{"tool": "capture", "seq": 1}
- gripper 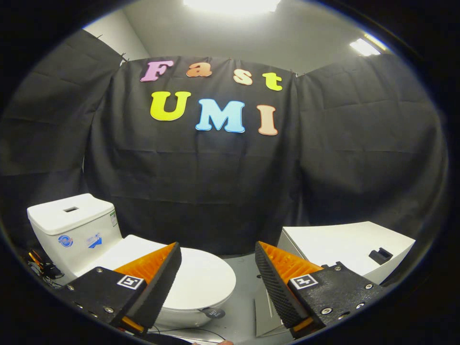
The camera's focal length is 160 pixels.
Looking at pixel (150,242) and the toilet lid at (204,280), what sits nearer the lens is the toilet lid at (204,280).
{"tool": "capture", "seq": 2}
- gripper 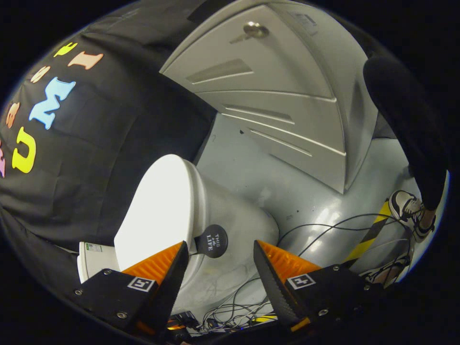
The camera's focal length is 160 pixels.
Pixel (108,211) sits 78.1 centimeters from the camera.
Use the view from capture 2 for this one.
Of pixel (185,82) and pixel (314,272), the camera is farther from pixel (185,82).
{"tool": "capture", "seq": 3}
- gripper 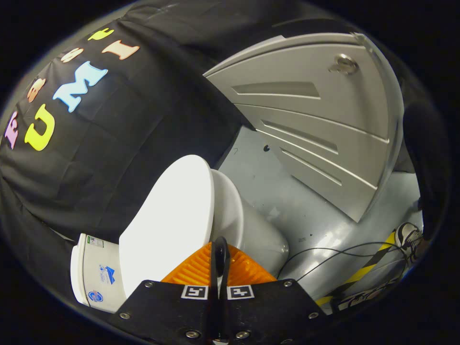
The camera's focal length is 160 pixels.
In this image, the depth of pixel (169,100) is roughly 84.8 centimeters.
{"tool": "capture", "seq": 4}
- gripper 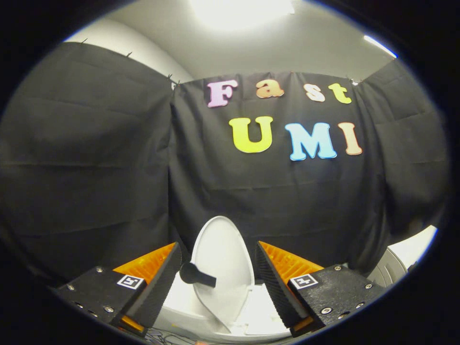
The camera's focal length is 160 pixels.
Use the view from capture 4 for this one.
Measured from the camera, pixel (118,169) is 68.0 centimeters away.
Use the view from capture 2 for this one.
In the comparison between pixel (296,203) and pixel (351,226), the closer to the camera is pixel (351,226).
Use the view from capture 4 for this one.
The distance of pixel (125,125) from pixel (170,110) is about 58.1 centimeters.
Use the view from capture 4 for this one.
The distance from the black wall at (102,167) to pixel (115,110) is 40.7 centimeters.
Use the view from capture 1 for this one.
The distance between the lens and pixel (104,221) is 40.2 centimeters.
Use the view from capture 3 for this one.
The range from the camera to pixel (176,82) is 83.2 centimeters.
